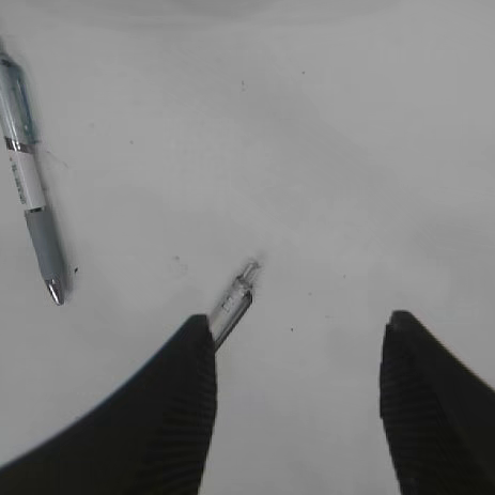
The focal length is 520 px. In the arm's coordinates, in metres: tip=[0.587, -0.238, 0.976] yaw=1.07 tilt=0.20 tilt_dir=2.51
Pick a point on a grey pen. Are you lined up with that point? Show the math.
Grey pen: at (238, 296)
Where the gripper would land: (281, 189)
Gap right in the picture ≈ -0.026 m
Gap up in the picture ≈ -0.060 m
Picture right, in the arm's axes = (cos(yaw), sin(yaw)) = (cos(1.07), sin(1.07)) = (0.480, 0.877)
Picture up, in the arm's axes = (-sin(yaw), cos(yaw)) = (-0.877, 0.480)
Move = gap right · picture right + gap up · picture up = -0.026 · (0.480, 0.877) + (-0.060) · (-0.877, 0.480) = (0.040, -0.052) m
New position = tip + move = (0.587, -0.238) + (0.040, -0.052) = (0.627, -0.290) m
Length of the move = √(0.040² + (-0.052)²) = 0.066 m
Lined up (within 0.02 m)? 0.066 ≥ 0.02, so no
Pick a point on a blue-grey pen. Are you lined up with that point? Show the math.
Blue-grey pen: at (5, 77)
Where the gripper would land: (281, 189)
Gap right in the picture ≈ -0.145 m
Gap up in the picture ≈ 0.061 m
Picture right, in the arm's axes = (cos(yaw), sin(yaw)) = (cos(1.07), sin(1.07)) = (0.480, 0.877)
Picture up, in the arm's axes = (-sin(yaw), cos(yaw)) = (-0.877, 0.480)
Move = gap right · picture right + gap up · picture up = -0.145 · (0.480, 0.877) + 0.061 · (-0.877, 0.480) = (-0.123, -0.098) m
New position = tip + move = (0.587, -0.238) + (-0.123, -0.098) = (0.464, -0.336) m
Length of the move = √((-0.123)² + (-0.098)²) = 0.157 m
Lined up (within 0.02 m)? 0.157 ≥ 0.02, so no
